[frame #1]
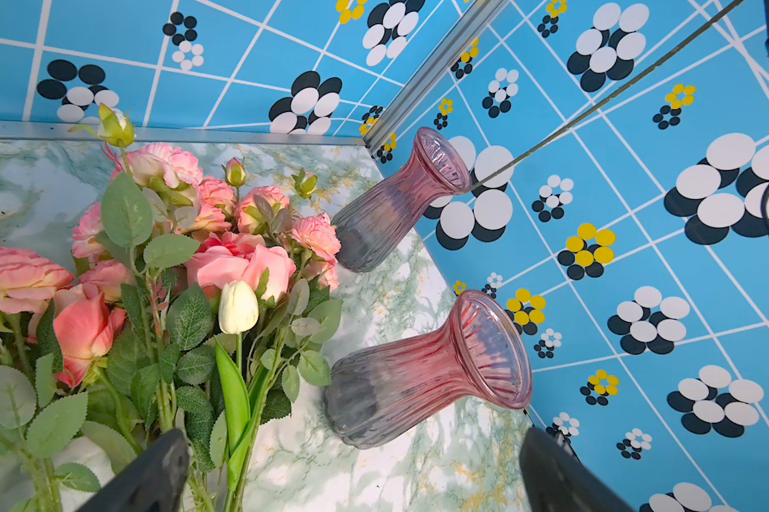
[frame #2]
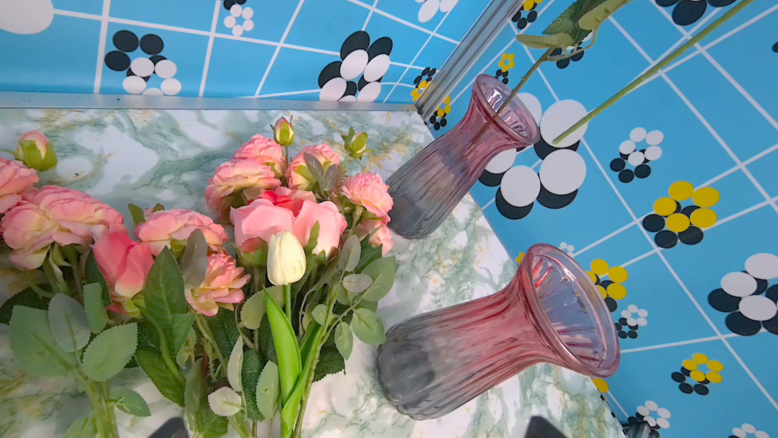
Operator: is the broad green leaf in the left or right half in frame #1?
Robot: left
